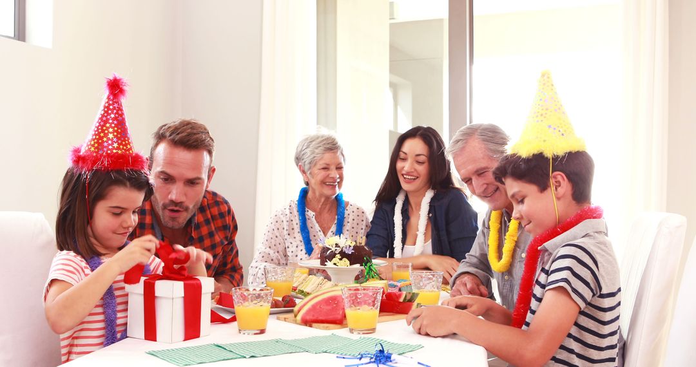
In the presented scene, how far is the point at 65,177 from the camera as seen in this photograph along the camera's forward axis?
1.69 meters

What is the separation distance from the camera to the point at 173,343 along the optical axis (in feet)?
4.42

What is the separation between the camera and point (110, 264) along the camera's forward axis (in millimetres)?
1419

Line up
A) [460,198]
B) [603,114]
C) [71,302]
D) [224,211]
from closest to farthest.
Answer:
[71,302] → [224,211] → [460,198] → [603,114]

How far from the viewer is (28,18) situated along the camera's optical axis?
359 cm

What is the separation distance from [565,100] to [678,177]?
1.01m

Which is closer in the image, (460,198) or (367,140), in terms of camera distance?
(460,198)

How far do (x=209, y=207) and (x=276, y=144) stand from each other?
6.20 ft

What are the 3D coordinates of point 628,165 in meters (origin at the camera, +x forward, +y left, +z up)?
(3.60, -1.62, 0.10)

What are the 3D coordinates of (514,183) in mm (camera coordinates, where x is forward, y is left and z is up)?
(1642, -440, 1)

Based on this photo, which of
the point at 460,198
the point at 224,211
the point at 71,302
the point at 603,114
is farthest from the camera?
the point at 603,114

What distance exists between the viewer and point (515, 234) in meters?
2.14

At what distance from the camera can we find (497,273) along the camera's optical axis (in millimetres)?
2270

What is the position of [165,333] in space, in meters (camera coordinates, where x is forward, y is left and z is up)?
(1.35, 0.39, -0.33)

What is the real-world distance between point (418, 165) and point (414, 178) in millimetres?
71

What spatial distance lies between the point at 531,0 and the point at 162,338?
4087mm

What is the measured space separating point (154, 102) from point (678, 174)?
350 centimetres

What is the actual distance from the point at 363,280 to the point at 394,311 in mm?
445

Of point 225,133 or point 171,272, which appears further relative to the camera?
point 225,133

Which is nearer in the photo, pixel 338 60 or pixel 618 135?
pixel 618 135

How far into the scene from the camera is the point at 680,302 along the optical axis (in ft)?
5.56

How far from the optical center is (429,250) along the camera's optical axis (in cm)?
309

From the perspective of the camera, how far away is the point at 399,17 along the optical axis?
4.72m
